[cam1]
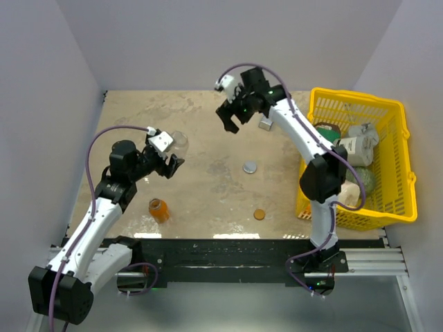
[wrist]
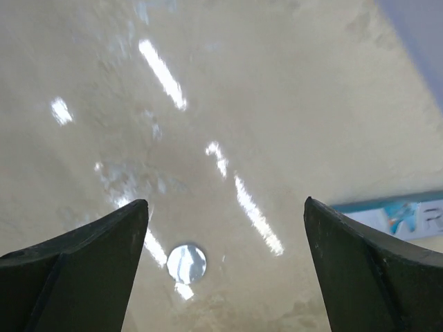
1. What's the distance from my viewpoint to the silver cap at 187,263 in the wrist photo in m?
around 0.367 metres
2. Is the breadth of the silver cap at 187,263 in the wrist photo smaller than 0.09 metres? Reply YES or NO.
YES
